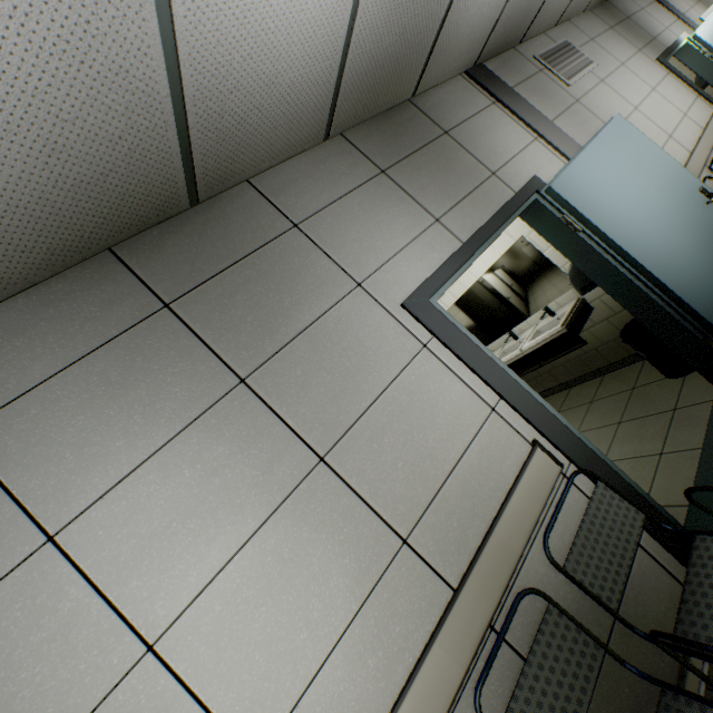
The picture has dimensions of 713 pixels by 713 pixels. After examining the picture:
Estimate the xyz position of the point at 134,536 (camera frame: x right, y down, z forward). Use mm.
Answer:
(-780, 631, 1251)

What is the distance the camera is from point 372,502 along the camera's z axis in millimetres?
1522

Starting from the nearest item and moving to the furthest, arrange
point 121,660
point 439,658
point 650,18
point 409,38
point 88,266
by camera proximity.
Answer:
1. point 121,660
2. point 439,658
3. point 88,266
4. point 409,38
5. point 650,18

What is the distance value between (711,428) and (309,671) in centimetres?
304

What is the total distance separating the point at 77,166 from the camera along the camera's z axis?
4.12 feet

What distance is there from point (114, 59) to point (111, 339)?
0.97 meters

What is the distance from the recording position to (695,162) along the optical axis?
3.76 m

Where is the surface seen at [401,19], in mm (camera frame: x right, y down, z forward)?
(254, -1900, 2010)

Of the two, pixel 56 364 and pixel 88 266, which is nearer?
pixel 56 364

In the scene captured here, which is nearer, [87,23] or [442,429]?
[87,23]

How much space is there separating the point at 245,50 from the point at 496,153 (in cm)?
214

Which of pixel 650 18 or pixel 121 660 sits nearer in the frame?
pixel 121 660

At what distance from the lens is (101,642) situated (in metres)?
1.12

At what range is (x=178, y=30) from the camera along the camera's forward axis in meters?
1.19

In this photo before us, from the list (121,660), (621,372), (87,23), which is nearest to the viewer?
(87,23)

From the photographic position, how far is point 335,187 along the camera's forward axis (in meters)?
2.19

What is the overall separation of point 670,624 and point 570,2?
5.81m

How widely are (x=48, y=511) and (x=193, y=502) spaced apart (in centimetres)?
45

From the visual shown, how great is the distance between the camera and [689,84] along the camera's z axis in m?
4.75

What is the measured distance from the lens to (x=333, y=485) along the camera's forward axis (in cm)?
151

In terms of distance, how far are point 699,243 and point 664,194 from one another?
0.50m

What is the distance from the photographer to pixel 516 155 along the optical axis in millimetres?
2910

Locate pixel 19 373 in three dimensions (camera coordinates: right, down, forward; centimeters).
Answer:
(-127, 7, 134)
